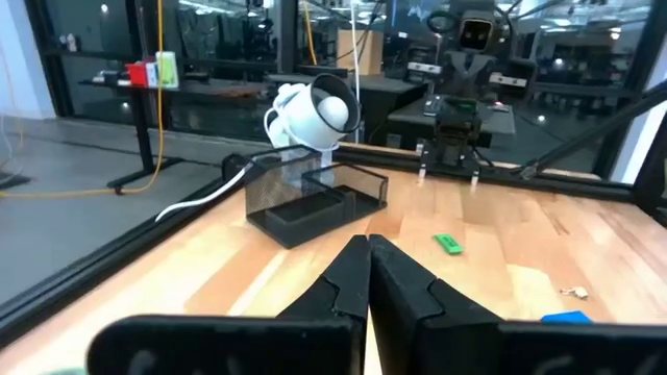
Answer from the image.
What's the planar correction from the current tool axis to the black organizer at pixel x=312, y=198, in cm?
left 5; down 13
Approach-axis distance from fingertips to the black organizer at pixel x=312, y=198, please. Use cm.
39
